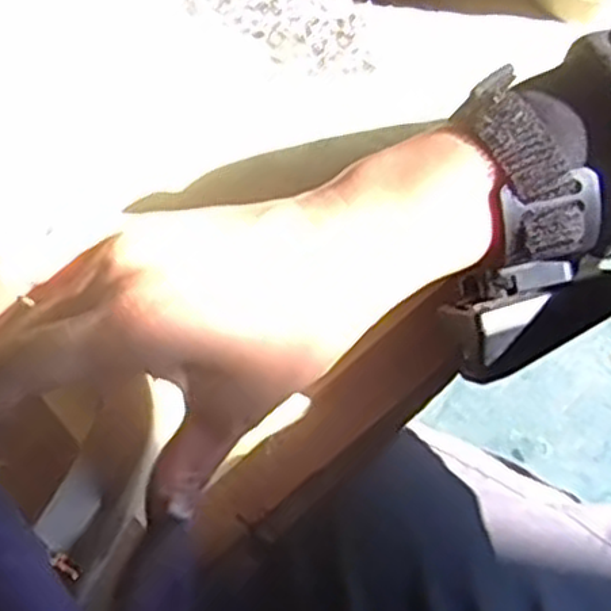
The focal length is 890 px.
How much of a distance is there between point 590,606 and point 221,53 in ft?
1.08

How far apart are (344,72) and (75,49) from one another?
5.61 inches

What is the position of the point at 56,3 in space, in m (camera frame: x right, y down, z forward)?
(-0.135, -0.165, 0.477)

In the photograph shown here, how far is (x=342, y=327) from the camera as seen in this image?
1.018 ft

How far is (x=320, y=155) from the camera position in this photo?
434mm

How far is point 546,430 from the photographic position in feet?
3.90

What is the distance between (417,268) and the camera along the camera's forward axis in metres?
0.31

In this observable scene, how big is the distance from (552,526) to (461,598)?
6.3 cm

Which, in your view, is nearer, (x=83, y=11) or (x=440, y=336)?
(x=440, y=336)

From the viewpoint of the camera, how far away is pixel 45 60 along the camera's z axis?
0.46 m

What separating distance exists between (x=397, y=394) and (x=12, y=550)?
151mm

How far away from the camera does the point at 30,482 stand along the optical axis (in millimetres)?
394

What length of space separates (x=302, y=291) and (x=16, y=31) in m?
0.26

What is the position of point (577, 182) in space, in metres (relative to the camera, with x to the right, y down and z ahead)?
(0.093, -0.042, 0.297)

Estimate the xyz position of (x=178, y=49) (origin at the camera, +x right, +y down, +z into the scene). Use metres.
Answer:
(-0.067, -0.135, 0.462)

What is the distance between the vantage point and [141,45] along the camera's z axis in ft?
1.53

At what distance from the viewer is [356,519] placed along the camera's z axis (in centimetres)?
46.3

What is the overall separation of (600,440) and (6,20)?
0.96 metres

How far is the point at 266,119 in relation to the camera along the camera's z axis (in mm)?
442
